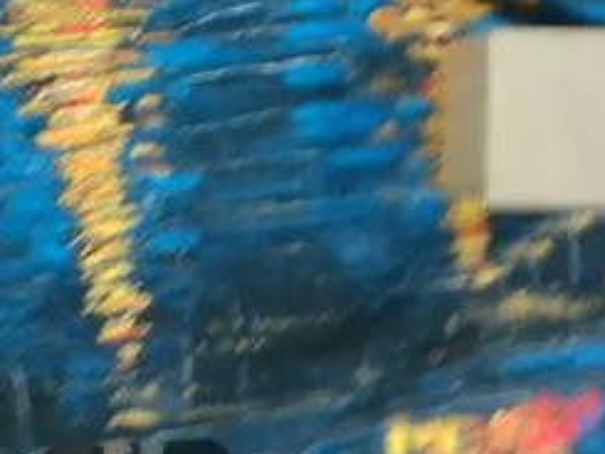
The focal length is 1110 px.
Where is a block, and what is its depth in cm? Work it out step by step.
Position in the image: (559, 90)
Edges: (556, 28), (556, 210)
Size in pixels = 210 - 28 = 182 px
True size: about 6.2 cm
Distance from the camera = focal length * true size / size in pixels = 1110 * 6.2 / 182 = 37.8 cm
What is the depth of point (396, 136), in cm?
43.8
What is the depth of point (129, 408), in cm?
44.2
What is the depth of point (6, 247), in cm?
44.2
